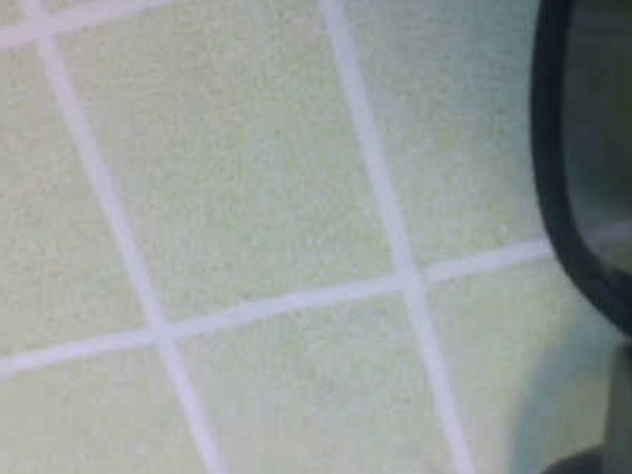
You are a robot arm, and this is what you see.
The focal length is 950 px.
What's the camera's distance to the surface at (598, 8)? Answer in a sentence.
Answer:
Looking through the camera, the surface at (598, 8) is about 128 mm away.
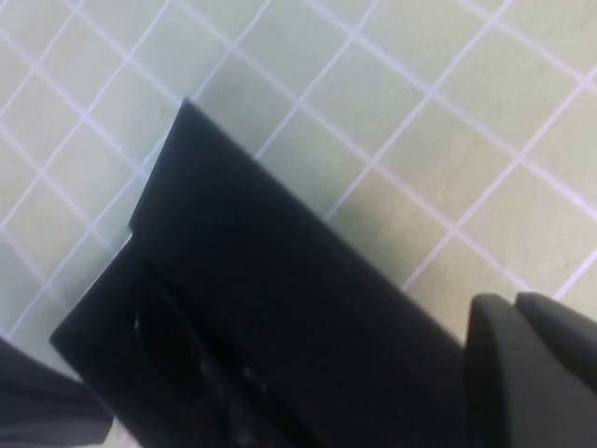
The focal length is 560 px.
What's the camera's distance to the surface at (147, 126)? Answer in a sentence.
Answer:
Looking through the camera, the surface at (147, 126) is about 308 mm away.
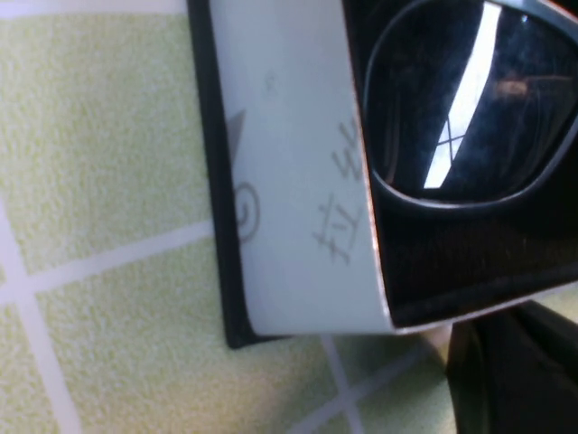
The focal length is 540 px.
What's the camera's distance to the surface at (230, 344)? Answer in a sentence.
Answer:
Looking through the camera, the surface at (230, 344) is about 101 mm away.
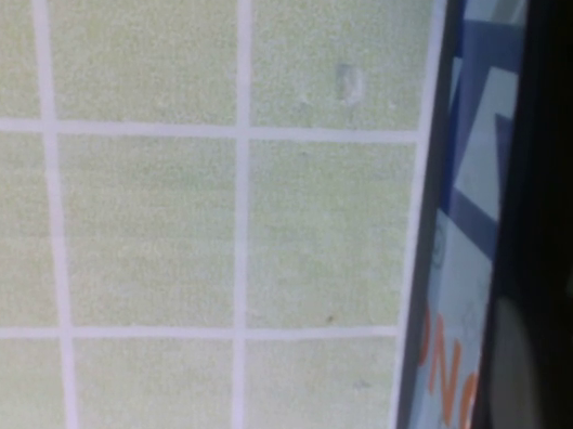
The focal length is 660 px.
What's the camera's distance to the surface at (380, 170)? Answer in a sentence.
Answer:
Looking through the camera, the surface at (380, 170) is about 146 mm away.
